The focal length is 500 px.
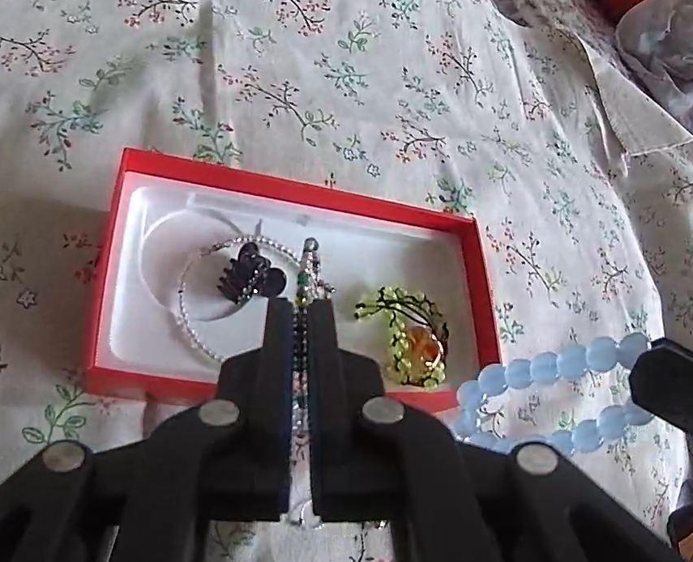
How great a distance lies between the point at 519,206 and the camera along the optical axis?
371 mm

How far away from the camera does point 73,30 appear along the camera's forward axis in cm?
26.3

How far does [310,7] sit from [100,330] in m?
0.314

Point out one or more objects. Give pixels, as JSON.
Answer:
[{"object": "red box", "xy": [295, 296]}]

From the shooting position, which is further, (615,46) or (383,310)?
(615,46)

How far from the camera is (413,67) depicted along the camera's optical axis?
401 mm

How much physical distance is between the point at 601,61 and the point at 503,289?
36.2 centimetres

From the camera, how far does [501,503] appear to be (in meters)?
0.070

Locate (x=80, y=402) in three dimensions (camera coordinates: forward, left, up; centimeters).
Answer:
(18.8, 11.1, -5.7)

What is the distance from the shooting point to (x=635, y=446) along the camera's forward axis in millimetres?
332

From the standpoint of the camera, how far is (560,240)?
38.3 cm

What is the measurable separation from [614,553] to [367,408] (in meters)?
0.048

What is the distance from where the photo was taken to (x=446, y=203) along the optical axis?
333mm

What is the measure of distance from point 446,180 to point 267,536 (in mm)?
254

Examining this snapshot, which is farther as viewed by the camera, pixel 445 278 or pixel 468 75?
pixel 468 75

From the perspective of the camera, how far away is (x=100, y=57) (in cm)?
26.1

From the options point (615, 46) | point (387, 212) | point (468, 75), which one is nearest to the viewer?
point (387, 212)

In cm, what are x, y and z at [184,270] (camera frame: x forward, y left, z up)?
(19.8, 6.6, 0.3)
